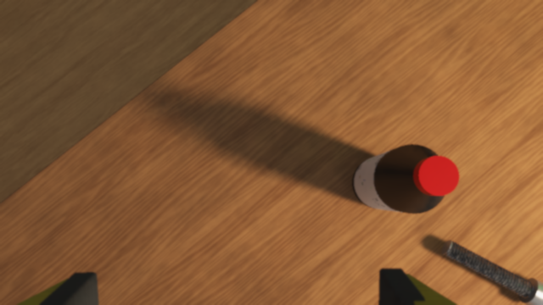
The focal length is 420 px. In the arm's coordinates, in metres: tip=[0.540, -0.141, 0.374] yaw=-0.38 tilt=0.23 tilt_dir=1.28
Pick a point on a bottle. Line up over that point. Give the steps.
Bottle: at (405, 180)
Spot straight below the gripper: (270, 218)
Gap right in the image ≈ 0.115 m
Gap up in the image ≈ 0.039 m
Image right, in the arm's axes = (cos(yaw), sin(yaw)) = (cos(-0.38), sin(-0.38)) = (0.929, -0.371)
Image up, in the arm's axes = (-sin(yaw), cos(yaw)) = (0.371, 0.929)
Move = gap right * image right + gap up * image up = 0.115 * (0.929, -0.371) + 0.039 * (0.371, 0.929) = (0.121, -0.006) m
New position = tip + move = (0.540, -0.141) + (0.121, -0.006) = (0.661, -0.147) m
Distance to move = sqrt(0.121^2 + (-0.006)^2) = 0.121 m
Lined up already (within 0.02 m)? 0.121 >= 0.02, so no
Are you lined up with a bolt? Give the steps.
Bolt: at (496, 273)
Spot straight below the gripper: (270, 218)
Gap right in the image ≈ 0.256 m
Gap up in the image ≈ -0.062 m
Image right, in the arm's axes = (cos(yaw), sin(yaw)) = (cos(-0.38), sin(-0.38)) = (0.929, -0.371)
Image up, in the arm's axes = (-sin(yaw), cos(yaw)) = (0.371, 0.929)
Move = gap right * image right + gap up * image up = 0.256 * (0.929, -0.371) + (-0.062) * (0.371, 0.929) = (0.215, -0.153) m
New position = tip + move = (0.540, -0.141) + (0.215, -0.153) = (0.755, -0.294) m
Distance to move = sqrt(0.215^2 + (-0.153)^2) = 0.264 m
Lined up (within 0.02 m)? 0.264 >= 0.02, so no
